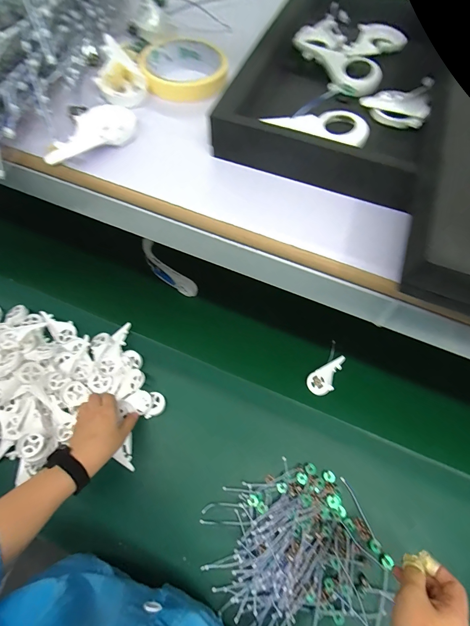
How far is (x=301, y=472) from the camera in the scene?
0.559 m

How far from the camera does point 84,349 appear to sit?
64.3 cm

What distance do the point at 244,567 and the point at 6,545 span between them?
0.337 metres

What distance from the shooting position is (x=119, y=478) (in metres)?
0.548

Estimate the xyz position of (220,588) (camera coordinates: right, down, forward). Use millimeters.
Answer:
(-23, 447, 490)

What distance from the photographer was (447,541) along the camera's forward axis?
53.4 cm

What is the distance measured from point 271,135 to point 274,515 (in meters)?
0.558

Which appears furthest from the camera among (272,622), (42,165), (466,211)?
(272,622)

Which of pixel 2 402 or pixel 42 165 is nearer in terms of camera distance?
pixel 42 165

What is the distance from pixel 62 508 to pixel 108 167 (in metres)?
0.543

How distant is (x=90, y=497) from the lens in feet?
1.726

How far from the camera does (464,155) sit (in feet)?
0.578

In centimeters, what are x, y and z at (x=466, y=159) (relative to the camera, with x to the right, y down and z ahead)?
(13.3, -8.9, 17.5)

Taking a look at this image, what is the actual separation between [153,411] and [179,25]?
0.592m

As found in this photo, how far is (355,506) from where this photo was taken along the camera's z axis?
54.4 cm

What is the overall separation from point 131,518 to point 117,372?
26.2 centimetres

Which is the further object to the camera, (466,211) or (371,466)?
(371,466)

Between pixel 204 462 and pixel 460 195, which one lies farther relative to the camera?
pixel 204 462

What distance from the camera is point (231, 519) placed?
0.529 m

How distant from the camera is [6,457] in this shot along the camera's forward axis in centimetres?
56.3

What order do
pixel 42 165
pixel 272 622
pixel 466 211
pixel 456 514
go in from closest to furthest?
pixel 466 211 → pixel 42 165 → pixel 272 622 → pixel 456 514

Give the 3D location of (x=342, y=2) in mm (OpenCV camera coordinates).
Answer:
(129, -370, 361)

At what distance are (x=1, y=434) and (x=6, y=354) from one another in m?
0.154
